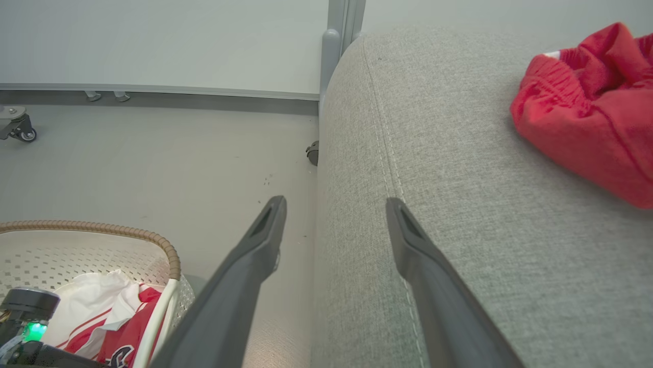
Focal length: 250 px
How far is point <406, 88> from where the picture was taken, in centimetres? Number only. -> 20.5
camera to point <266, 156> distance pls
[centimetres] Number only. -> 61.1
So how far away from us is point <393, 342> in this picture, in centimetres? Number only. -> 11.3
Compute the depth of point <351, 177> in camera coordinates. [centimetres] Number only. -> 18.9
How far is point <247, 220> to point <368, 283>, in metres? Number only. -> 0.405
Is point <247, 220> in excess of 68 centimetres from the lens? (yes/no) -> No.
